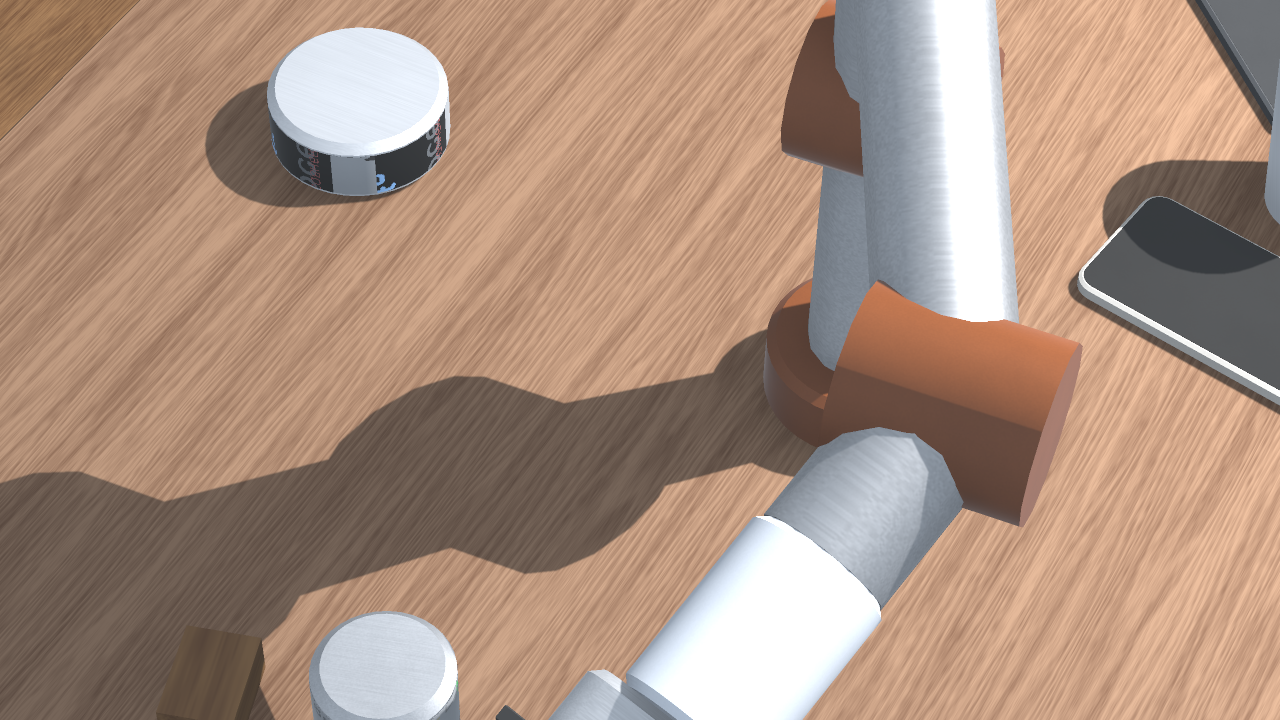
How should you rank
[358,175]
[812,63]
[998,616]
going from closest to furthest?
[812,63] → [998,616] → [358,175]

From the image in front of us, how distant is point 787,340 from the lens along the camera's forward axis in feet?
4.182

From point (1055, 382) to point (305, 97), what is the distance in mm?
522

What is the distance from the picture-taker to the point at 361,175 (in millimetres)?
1357

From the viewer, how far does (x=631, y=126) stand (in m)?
1.406

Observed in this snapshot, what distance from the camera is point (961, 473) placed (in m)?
0.961

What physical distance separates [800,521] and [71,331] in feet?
1.570

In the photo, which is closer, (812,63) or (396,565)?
(812,63)

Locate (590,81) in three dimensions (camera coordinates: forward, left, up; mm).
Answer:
(1425, 24, 136)

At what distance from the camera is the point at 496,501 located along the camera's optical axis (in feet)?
4.132

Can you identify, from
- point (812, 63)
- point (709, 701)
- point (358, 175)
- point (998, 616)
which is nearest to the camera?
point (709, 701)

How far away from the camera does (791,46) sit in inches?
56.81

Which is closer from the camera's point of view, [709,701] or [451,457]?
[709,701]

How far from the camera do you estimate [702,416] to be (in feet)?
4.238

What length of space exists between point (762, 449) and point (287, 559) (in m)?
0.212

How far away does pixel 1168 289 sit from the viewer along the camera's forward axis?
133.4 cm

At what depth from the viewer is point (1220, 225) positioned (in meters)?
1.360

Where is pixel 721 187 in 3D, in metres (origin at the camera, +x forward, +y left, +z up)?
(1.381, -0.038, 0.081)

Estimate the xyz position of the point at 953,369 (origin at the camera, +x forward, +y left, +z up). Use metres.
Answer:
(0.957, -0.102, -0.003)

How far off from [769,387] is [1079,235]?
7.19 inches

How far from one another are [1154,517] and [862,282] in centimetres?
17.0

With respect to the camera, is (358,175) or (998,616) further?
(358,175)

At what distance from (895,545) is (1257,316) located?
0.423 m
